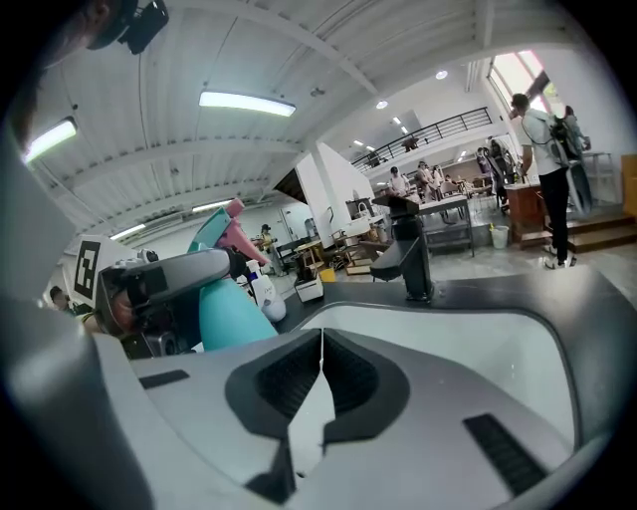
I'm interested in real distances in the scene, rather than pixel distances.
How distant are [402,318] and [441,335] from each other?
8.3cm

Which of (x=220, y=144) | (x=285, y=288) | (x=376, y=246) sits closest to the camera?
(x=376, y=246)

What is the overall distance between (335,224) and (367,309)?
361.2 centimetres

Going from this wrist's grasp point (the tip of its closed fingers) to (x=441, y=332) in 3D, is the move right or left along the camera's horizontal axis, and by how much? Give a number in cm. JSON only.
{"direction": "right", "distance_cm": 19.9}

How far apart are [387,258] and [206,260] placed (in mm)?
213

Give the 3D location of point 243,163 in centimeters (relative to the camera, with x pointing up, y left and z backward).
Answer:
(206.9, 177.1, -290.2)

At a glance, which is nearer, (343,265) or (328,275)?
(328,275)

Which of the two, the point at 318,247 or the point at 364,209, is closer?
the point at 364,209

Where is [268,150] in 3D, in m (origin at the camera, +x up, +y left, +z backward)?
(2.003, 1.020, -2.482)

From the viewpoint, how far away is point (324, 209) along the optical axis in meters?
3.919

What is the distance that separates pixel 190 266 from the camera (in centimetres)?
9.3

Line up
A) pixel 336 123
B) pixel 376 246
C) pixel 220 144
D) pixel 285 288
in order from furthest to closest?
pixel 285 288 > pixel 336 123 > pixel 220 144 > pixel 376 246

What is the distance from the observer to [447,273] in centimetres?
150.0

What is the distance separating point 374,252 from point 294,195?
4.575m

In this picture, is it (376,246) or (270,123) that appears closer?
(376,246)

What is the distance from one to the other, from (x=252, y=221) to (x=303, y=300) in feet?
16.202

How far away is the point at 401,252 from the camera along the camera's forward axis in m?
0.206

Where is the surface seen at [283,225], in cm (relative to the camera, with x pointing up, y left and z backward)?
(103.3, 135.2, -522.7)

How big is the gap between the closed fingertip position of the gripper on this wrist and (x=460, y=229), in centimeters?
265.3

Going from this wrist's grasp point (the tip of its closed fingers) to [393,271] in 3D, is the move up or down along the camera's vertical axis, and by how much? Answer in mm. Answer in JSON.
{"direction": "up", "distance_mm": 32}

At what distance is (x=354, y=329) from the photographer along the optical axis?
0.298 m

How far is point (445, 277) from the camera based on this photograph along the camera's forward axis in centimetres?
143.9

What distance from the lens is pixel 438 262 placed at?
1792 millimetres

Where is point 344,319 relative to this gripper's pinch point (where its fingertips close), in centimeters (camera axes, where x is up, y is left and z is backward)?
(-10.2, -6.4, -23.4)

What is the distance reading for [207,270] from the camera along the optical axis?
0.100 meters

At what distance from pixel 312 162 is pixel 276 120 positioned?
1895mm

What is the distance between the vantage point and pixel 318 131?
8.252ft
